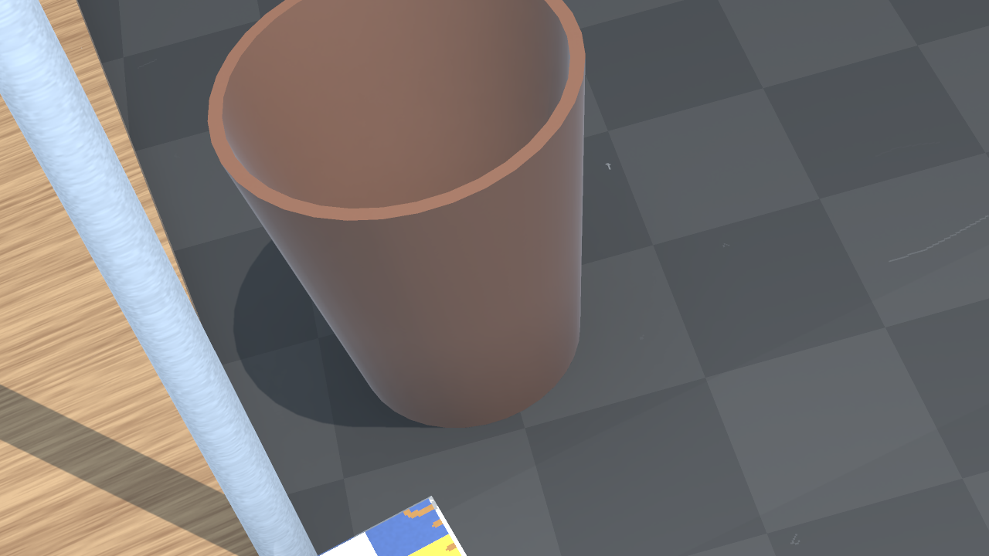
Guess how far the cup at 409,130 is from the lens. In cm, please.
Approximately 35.7 cm.

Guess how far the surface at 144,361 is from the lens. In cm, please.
Approximately 37.4 cm.

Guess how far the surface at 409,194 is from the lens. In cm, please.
Approximately 36.8 cm.

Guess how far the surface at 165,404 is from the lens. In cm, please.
Approximately 36.4 cm.

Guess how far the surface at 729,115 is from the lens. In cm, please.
Approximately 40.3 cm.

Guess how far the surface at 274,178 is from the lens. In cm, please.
Approximately 32.9 cm.

